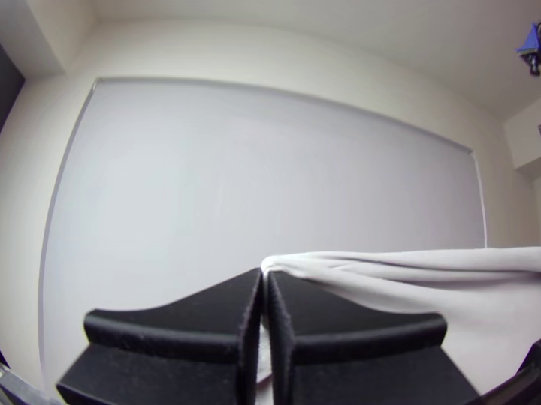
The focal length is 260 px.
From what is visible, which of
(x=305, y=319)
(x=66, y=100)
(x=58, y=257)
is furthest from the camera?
(x=66, y=100)

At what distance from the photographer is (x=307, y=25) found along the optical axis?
2.981ft

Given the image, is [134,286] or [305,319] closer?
[305,319]

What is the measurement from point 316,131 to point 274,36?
0.487m

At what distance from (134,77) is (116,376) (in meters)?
1.078

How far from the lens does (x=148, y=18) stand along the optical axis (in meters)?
0.899

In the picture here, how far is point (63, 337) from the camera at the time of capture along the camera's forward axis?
576mm

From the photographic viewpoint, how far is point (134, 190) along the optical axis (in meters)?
0.740

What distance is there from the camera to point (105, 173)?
0.738 m

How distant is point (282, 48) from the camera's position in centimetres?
92.0

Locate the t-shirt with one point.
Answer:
(403, 278)

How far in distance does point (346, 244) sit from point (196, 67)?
825mm

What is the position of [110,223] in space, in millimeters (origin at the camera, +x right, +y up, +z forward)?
(-501, -64, 705)

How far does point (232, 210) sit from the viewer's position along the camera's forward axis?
0.763 meters

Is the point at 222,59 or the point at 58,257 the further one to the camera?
the point at 222,59

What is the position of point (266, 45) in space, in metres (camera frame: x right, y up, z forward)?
(-0.014, 0.640, 0.915)

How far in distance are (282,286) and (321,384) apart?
0.043 metres

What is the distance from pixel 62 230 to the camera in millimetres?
672
